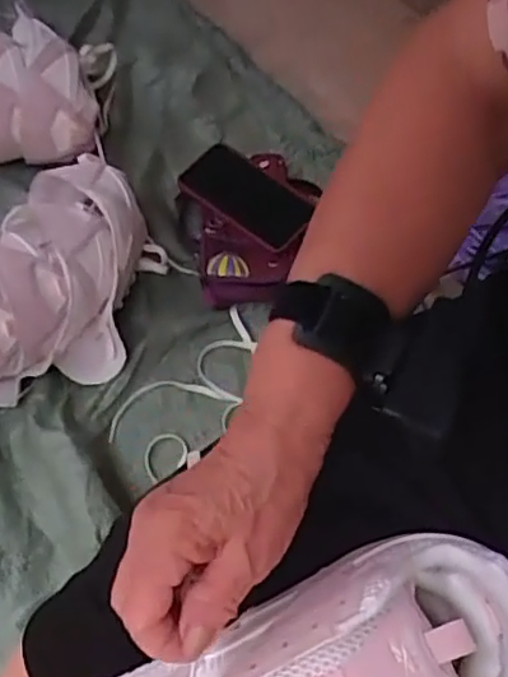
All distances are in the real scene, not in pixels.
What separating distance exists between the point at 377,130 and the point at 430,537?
20.4cm

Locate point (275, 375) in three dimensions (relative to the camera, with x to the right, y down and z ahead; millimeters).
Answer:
(10, 17, 321)

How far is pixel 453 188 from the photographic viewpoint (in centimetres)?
33.2

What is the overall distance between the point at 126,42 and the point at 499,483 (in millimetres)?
802

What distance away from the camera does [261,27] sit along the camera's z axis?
4.122 feet

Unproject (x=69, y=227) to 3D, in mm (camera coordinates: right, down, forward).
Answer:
(-197, -117, 794)

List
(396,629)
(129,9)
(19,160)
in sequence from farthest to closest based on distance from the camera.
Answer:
(129,9) → (19,160) → (396,629)

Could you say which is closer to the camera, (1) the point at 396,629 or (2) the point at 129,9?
(1) the point at 396,629

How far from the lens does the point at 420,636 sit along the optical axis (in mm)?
330

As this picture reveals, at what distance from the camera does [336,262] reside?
331mm

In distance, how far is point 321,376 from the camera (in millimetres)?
321

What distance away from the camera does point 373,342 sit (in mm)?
334

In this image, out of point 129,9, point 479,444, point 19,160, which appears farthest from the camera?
point 129,9

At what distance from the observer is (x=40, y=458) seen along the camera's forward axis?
731 mm

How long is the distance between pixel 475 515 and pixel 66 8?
0.938 m

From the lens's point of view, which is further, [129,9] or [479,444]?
[129,9]

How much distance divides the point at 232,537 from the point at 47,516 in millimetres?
482

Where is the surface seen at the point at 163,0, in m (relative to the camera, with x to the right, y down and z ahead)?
(-0.124, -0.467, 1.043)

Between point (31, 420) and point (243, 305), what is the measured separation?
0.872 ft

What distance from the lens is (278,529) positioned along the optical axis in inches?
12.08

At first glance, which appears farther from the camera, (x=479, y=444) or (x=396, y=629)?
(x=479, y=444)

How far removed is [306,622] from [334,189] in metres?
0.205

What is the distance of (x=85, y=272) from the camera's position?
0.758 m
